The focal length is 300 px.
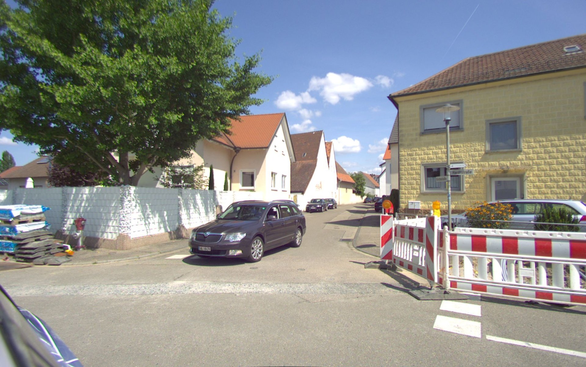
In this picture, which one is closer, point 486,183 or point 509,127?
point 486,183

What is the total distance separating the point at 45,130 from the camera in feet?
33.7

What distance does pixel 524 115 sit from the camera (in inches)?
514

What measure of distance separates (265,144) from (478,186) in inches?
531

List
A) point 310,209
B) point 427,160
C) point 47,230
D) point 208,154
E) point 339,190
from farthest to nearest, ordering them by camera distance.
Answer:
point 339,190
point 310,209
point 208,154
point 427,160
point 47,230

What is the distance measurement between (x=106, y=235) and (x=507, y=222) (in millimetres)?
11521

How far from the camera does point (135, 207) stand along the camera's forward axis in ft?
32.5

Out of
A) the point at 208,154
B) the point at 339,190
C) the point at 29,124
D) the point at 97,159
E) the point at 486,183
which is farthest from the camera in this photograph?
the point at 339,190

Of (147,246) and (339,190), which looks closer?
(147,246)

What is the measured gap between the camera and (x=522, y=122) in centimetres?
1311

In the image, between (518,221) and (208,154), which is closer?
(518,221)

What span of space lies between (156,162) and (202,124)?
93.1 inches

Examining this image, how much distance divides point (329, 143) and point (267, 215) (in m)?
45.2

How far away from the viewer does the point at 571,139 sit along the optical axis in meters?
12.2

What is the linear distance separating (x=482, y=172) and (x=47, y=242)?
16.5m

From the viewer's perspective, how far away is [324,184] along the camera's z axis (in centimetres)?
4476

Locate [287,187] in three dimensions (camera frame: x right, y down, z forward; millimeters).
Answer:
(-54, 485, 28471)

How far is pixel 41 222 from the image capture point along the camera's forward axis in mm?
9024

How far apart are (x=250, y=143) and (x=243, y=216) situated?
13590 mm

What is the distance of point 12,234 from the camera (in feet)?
27.7

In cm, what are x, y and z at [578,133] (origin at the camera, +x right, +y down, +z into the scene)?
(1153, -190, 1211)

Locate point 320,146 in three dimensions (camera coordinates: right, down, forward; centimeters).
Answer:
(443, -492, 4223)

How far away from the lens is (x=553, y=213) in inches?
296
